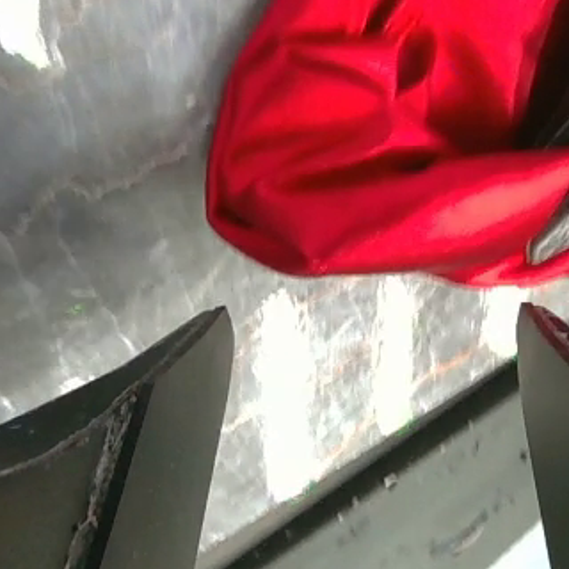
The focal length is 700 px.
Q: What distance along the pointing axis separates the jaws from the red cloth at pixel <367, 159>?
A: 3.7 centimetres.
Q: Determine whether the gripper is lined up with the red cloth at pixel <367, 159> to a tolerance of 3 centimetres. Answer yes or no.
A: Yes.
